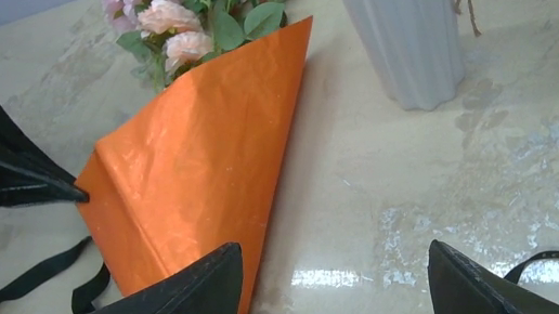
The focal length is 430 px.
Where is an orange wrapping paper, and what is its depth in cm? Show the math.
Pixel: (181, 181)
Edge pixels: (82, 172), (269, 215)
Apparent size = √((269 - 82)² + (215 - 172)²) = 192 px
Physical size ≈ 18.7 cm
Depth = focal length × physical size / apparent size = 430 × 18.7 / 192 = 41.9 cm
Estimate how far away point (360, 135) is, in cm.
44.4
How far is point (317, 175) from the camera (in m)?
0.448
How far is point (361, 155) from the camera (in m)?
0.437
